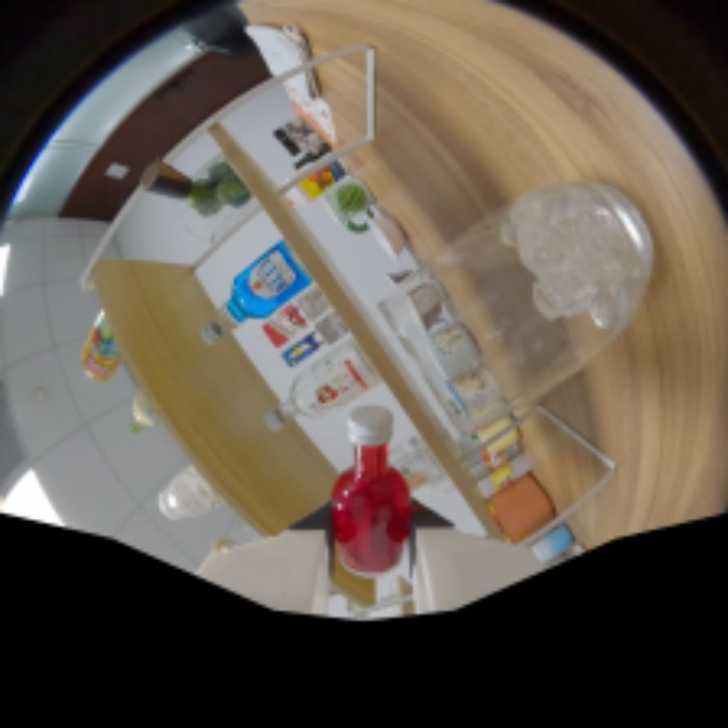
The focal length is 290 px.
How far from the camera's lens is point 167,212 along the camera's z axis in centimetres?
179.8

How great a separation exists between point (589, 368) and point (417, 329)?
222 mm

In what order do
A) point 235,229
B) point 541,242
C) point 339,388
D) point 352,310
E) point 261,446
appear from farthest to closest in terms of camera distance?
1. point 235,229
2. point 261,446
3. point 339,388
4. point 352,310
5. point 541,242

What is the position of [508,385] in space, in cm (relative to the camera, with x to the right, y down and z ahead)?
(4.4, 0.6, 7.8)

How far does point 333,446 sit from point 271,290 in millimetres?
2202

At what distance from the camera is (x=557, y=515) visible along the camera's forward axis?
56.5 centimetres

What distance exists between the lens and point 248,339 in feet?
6.749

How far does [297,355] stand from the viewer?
2.072m

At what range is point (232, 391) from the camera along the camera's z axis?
11.49 inches

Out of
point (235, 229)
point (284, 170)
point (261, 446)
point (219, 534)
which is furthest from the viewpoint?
point (284, 170)

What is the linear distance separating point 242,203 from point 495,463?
2.409 feet

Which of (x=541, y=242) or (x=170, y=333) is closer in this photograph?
(x=541, y=242)

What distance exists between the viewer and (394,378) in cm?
17.1

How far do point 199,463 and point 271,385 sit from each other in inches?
80.19

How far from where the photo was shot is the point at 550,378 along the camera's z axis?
8.1 cm

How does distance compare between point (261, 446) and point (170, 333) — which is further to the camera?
point (261, 446)

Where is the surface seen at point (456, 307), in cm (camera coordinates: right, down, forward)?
(2.6, -1.6, 7.5)

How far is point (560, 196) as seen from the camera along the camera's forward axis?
0.070m

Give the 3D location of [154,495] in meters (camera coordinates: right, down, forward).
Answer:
(-1.325, 0.820, 1.271)

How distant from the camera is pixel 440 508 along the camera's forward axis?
1296 mm

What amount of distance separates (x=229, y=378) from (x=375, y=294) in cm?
175.1

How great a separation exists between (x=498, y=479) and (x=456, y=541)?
719 mm

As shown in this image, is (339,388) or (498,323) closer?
(498,323)
